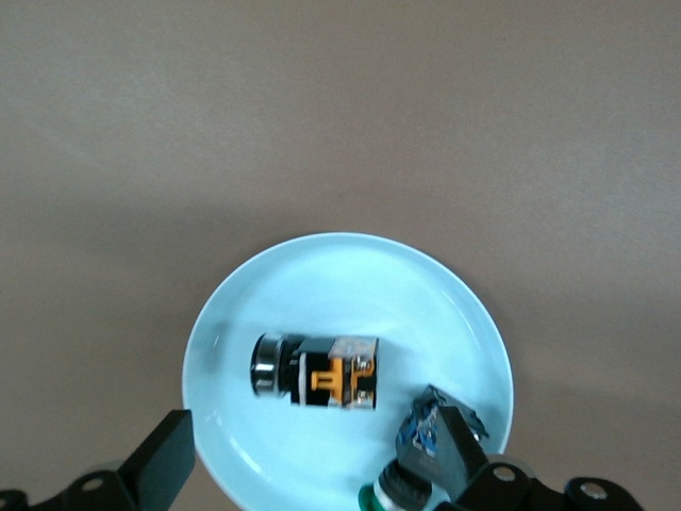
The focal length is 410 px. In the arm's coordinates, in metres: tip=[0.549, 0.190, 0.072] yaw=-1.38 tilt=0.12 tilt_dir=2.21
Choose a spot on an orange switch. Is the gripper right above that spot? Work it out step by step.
Orange switch: pixel (319, 371)
Where the gripper would land: (333, 370)
Offset right in the picture: about -0.007 m
Offset up in the picture: about -0.001 m
Picture right, in the arm's axes = (cos(yaw), sin(yaw)) = (cos(-1.38), sin(-1.38)) = (0.190, -0.982)
Picture up, in the arm's axes = (-sin(yaw), cos(yaw)) = (0.982, 0.190)
Move = offset right * picture right + offset up * picture up = -0.007 * (0.190, -0.982) + (-0.001) * (0.982, 0.190) = (-0.002, 0.007) m
Goal = tip + move = (0.549, 0.190) + (-0.002, 0.007) = (0.547, 0.197) m
Distance to move = sqrt((-0.002)^2 + 0.007^2) = 0.007 m
Lined up (within 0.02 m)? 0.007 < 0.02, so yes
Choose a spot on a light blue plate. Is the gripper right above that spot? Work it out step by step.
Light blue plate: pixel (319, 277)
Where the gripper would land: (333, 370)
Offset right in the picture: about -0.011 m
Offset up in the picture: about 0.041 m
Picture right, in the arm's axes = (cos(yaw), sin(yaw)) = (cos(-1.38), sin(-1.38)) = (0.190, -0.982)
Picture up, in the arm's axes = (-sin(yaw), cos(yaw)) = (0.982, 0.190)
Move = offset right * picture right + offset up * picture up = -0.011 * (0.190, -0.982) + 0.041 * (0.982, 0.190) = (0.038, 0.019) m
Goal = tip + move = (0.549, 0.190) + (0.038, 0.019) = (0.587, 0.209) m
Distance to move = sqrt(0.038^2 + 0.019^2) = 0.042 m
Lined up (within 0.02 m)? 0.042 >= 0.02, so no
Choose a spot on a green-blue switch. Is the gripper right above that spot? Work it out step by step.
Green-blue switch: pixel (405, 487)
Where the gripper would land: (333, 370)
Offset right in the picture: about 0.037 m
Offset up in the picture: about -0.068 m
Picture right, in the arm's axes = (cos(yaw), sin(yaw)) = (cos(-1.38), sin(-1.38)) = (0.190, -0.982)
Picture up, in the arm's axes = (-sin(yaw), cos(yaw)) = (0.982, 0.190)
Move = offset right * picture right + offset up * picture up = 0.037 * (0.190, -0.982) + (-0.068) * (0.982, 0.190) = (-0.060, -0.049) m
Goal = tip + move = (0.549, 0.190) + (-0.060, -0.049) = (0.489, 0.141) m
Distance to move = sqrt((-0.060)^2 + (-0.049)^2) = 0.077 m
Lined up (within 0.02 m)? 0.077 >= 0.02, so no
